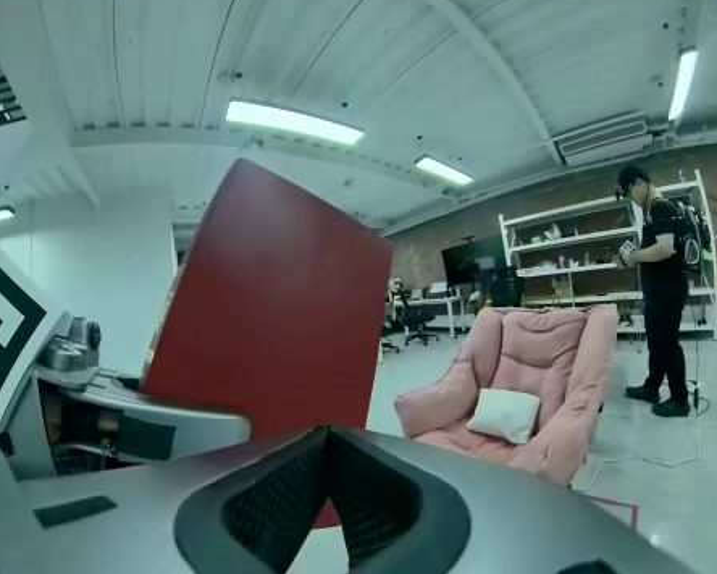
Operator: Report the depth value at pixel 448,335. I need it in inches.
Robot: ~164.3 inches
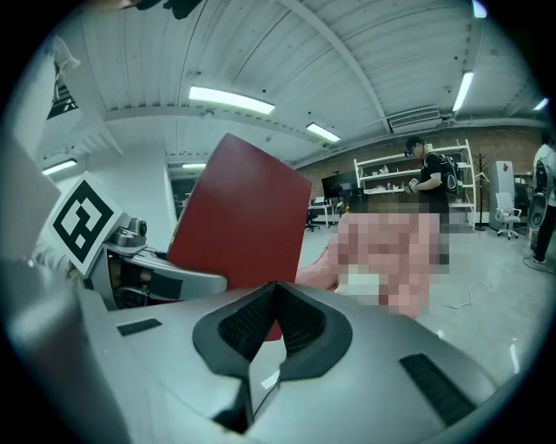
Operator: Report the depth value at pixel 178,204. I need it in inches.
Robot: ~160.0 inches
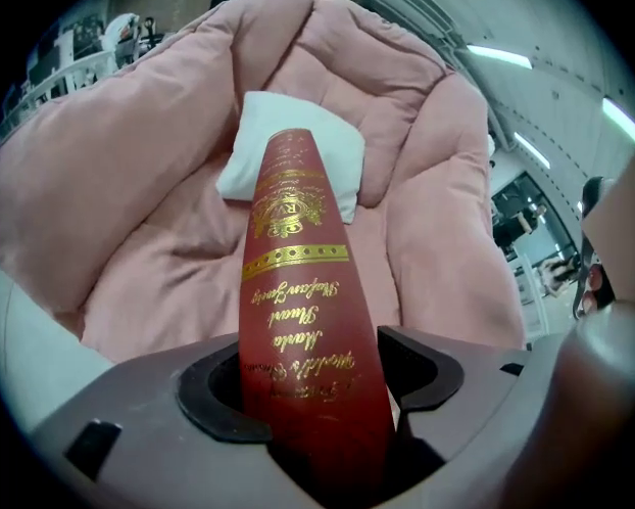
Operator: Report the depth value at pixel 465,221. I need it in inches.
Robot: ~6.5 inches
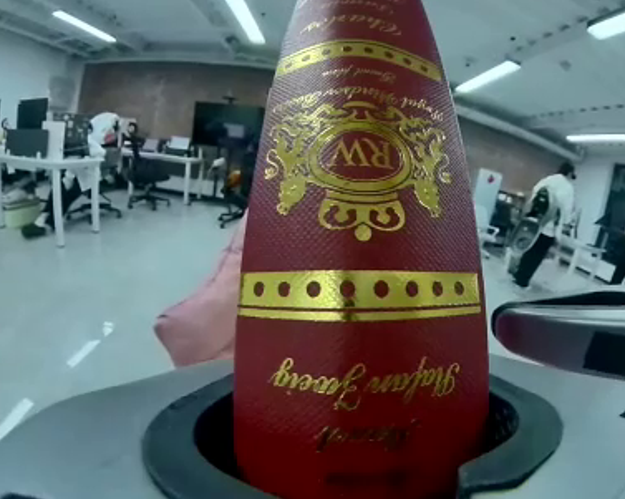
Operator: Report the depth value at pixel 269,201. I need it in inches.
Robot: ~2.9 inches
